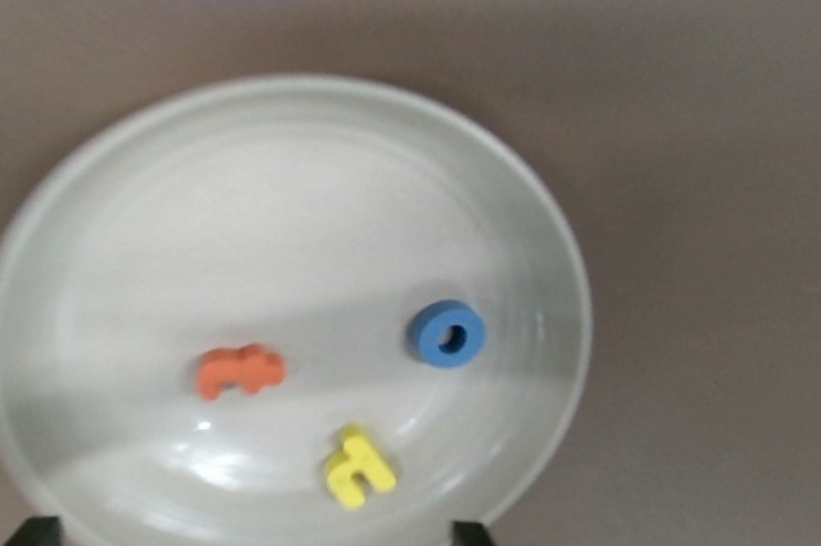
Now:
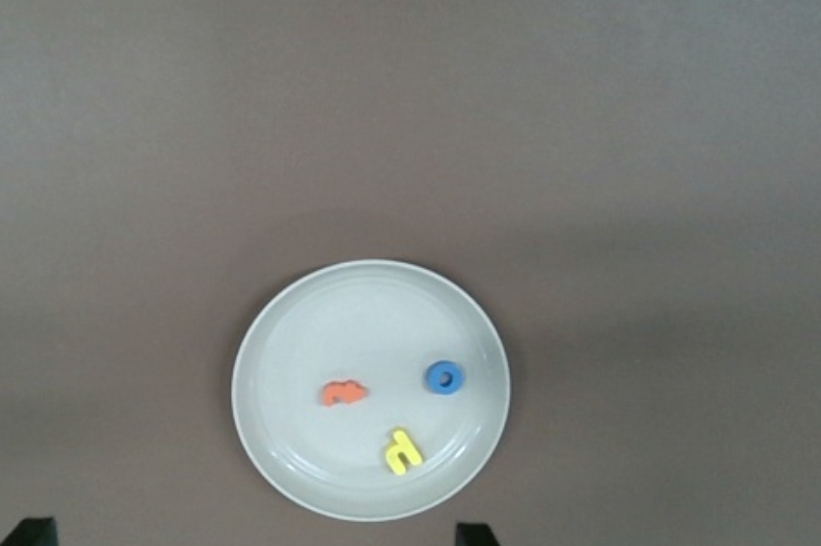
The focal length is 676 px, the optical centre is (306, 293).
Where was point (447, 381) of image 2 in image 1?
[455, 342]
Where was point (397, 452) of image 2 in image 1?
[350, 473]
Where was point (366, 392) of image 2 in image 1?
[286, 367]
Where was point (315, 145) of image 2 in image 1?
out of view
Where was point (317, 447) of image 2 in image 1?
[194, 470]
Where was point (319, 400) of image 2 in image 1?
[190, 389]
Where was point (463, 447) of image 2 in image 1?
[478, 459]
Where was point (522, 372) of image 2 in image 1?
[598, 316]
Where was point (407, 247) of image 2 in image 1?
[379, 49]
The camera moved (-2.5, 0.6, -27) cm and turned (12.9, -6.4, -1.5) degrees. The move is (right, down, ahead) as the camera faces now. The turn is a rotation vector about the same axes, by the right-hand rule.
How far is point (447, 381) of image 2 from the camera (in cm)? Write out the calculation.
Match in image 1: (455, 342)
Lens distortion: small
With the camera's turn undone = (455, 342) rotated by (-12.9, 6.4, 1.5) degrees = (542, 510)
Shift in y = 510 − 381 = 129 px
Pixels from centre = 510 − 293 = 217 px
Depth = (focal length × move down − pixels from centre × move ahead) ÷ shift = (676 × 0.6 − 217 × (-27)) ÷ 129 = (405.6 − (-5859)) ÷ 129 = 6264.6 ÷ 129 = 48.6 cm
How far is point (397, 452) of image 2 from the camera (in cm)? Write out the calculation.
Match in image 1: (350, 473)
Lens distortion: small
With the camera's turn undone = (350, 473) rotated by (-12.9, 6.4, 1.5) degrees = (427, 656)
Shift in y = 656 − 452 = 204 px
Pixels from centre = 656 − 293 = 363 px
Depth = (focal length × move down − pixels from centre × move ahead) ÷ shift = (676 × 0.6 − 363 × (-27)) ÷ 204 = (405.6 − (-9801)) ÷ 204 = 10206.6 ÷ 204 = 50.0 cm
